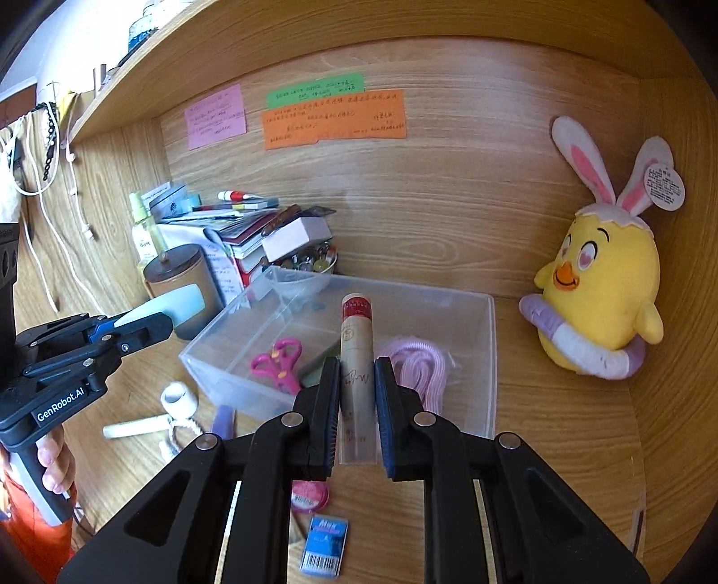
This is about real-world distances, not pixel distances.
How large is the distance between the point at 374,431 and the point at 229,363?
22.3cm

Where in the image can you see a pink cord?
(418, 364)

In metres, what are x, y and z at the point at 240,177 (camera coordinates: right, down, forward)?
(-0.186, -0.200, 0.401)

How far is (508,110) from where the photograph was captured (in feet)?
0.732

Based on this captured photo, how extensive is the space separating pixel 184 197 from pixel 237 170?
140mm

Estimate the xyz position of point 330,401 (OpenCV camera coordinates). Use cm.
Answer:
(-0.8, 3.4, 8.9)

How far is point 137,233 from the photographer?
310mm

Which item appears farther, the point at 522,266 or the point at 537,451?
the point at 522,266

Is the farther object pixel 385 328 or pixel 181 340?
pixel 181 340

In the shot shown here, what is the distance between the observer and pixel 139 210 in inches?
11.47

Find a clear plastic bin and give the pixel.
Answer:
(489, 360)

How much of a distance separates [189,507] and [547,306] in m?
0.287

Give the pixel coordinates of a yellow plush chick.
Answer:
(601, 292)

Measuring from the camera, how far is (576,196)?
241 millimetres

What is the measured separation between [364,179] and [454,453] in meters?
0.342

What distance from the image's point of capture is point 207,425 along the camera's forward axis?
0.772 ft

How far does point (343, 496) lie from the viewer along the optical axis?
7.01 inches

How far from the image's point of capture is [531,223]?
289 mm

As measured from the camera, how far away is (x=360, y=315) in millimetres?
135

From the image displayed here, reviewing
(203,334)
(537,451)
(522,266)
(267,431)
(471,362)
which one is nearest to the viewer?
(267,431)

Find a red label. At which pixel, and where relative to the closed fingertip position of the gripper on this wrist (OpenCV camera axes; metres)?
[356, 307], offset (0.001, -0.032, 0.009)
